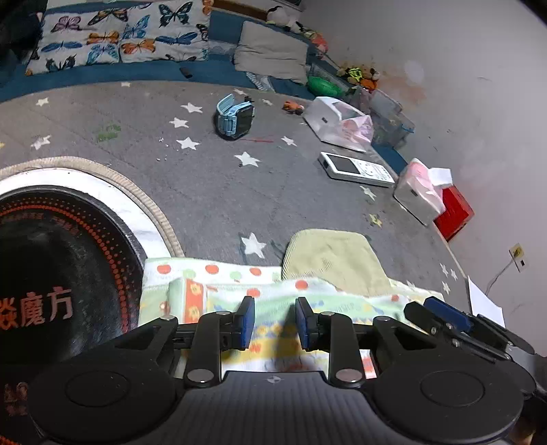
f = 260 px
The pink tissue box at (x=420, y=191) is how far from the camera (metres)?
0.373 m.
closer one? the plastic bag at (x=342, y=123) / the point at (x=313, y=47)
The plastic bag at (x=342, y=123).
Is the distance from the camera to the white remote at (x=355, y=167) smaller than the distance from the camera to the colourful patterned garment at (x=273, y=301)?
No.
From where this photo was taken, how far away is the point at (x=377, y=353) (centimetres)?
8.4 cm.
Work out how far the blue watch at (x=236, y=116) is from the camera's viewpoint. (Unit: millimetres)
274 mm.
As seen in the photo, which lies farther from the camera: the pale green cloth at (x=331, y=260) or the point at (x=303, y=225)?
The point at (x=303, y=225).
